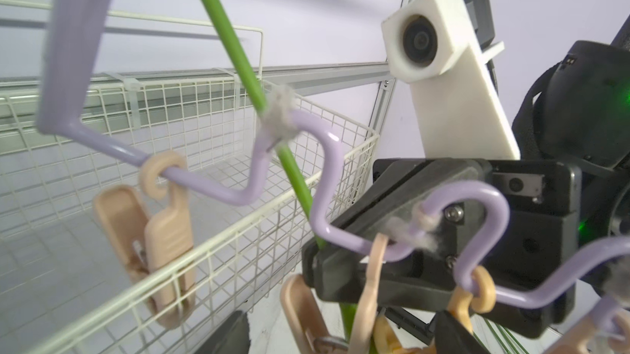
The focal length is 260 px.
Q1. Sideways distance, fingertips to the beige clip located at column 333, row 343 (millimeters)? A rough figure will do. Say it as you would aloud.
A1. Left four millimetres

